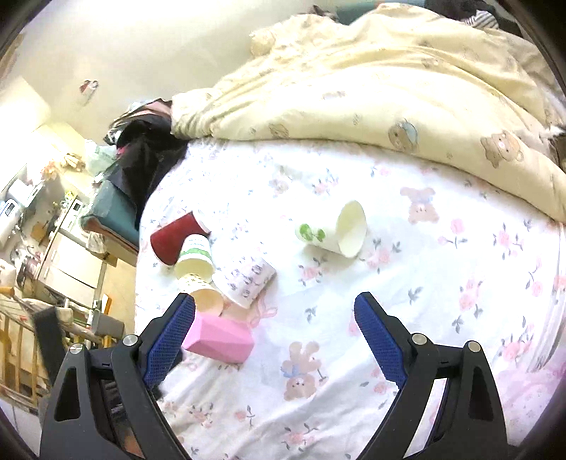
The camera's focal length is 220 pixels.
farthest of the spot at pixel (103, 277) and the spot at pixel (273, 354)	the spot at pixel (103, 277)
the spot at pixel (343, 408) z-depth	0.171 m
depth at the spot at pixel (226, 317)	0.326 m
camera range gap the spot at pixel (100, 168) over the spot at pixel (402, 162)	0.635 m
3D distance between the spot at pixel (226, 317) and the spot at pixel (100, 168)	1.214 m
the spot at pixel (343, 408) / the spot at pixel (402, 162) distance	0.345 m
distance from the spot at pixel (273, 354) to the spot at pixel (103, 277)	2.818 m
